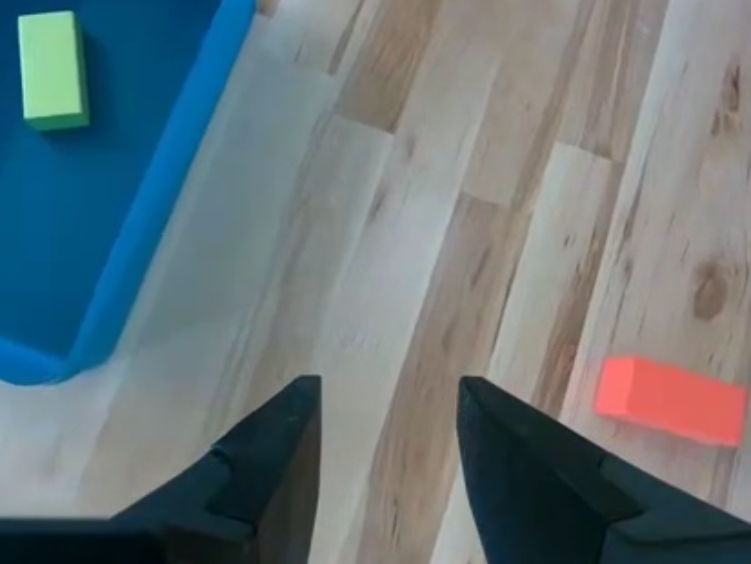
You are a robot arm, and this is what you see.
Q1. Treated as a south-up map, would the orange cube near x=666, y=399 lie to the north of the yellow-green block near x=48, y=31?
A1. yes

Q2. Told to pick the object farther left in the photo, which should the robot choose: the yellow-green block near x=48, y=31 or the orange cube near x=666, y=399?
A2. the yellow-green block

Q3. In a mirror-image copy of this photo, is the orange cube near x=666, y=399 to the right or left of the yellow-green block near x=48, y=31?
A3. left

